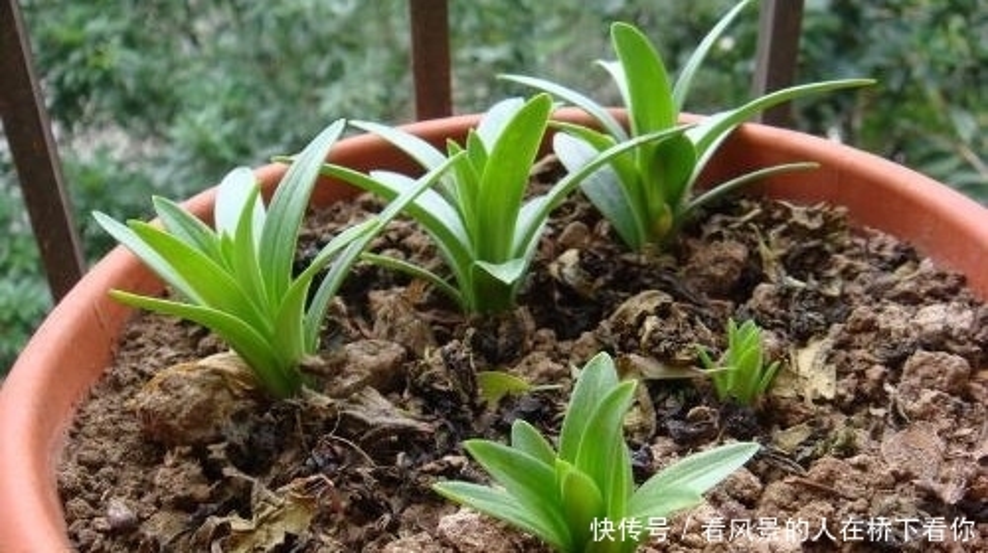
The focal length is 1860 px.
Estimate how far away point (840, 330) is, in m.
0.565
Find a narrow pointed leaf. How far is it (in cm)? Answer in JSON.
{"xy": [293, 210], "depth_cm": 52.6}
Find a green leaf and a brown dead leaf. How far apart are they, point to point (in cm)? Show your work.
Green leaf: at (358, 247), depth ≈ 52.9 cm
Brown dead leaf: at (807, 374), depth ≈ 54.8 cm
Gap across the image ≈ 13.6 cm
Depth gap = 54.8 - 52.9 = 1.9 cm
Distance = √(gap across the image² + depth gap²) = √(13.6² + 1.9²) = 13.7 cm
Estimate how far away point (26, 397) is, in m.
0.515
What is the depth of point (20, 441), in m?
0.501
